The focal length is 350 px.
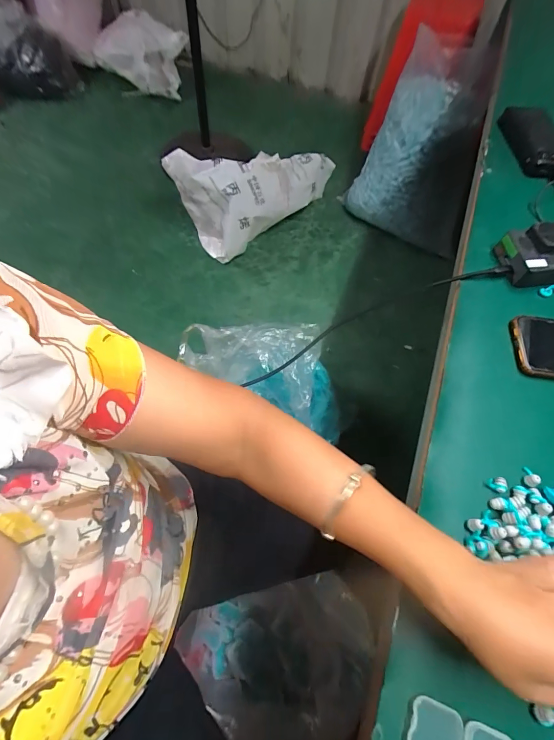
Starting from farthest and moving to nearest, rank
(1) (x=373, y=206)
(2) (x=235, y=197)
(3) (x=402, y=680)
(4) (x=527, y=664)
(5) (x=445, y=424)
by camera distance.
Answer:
1. (1) (x=373, y=206)
2. (2) (x=235, y=197)
3. (5) (x=445, y=424)
4. (3) (x=402, y=680)
5. (4) (x=527, y=664)

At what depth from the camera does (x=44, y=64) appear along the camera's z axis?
1787mm

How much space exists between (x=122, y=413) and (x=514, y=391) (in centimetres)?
41.0

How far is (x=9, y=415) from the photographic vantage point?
17.5 cm

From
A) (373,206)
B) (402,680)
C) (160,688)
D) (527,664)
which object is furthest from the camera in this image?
(373,206)

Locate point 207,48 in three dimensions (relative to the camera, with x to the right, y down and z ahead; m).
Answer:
(-0.271, -1.255, 1.368)

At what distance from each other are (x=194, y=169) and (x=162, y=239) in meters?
0.389

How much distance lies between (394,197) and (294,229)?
404 millimetres

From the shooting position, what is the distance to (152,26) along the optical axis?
5.685ft

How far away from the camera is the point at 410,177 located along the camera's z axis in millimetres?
1192

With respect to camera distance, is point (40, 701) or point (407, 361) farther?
point (407, 361)

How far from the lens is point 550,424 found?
38.5 cm

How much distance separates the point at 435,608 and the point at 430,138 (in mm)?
1294

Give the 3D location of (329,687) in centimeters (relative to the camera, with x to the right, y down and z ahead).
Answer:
(9.7, 58.7, 64.8)

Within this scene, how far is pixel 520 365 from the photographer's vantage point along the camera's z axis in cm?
40.4

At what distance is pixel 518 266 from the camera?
446 mm

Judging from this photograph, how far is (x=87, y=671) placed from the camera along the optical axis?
0.252 m

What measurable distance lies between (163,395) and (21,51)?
7.888 ft

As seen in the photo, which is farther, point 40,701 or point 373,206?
point 373,206

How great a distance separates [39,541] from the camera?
207mm

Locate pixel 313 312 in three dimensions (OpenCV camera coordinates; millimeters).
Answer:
(138, -215, 1311)

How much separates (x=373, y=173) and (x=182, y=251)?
0.779m

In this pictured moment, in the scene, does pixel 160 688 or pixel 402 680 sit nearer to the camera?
pixel 402 680
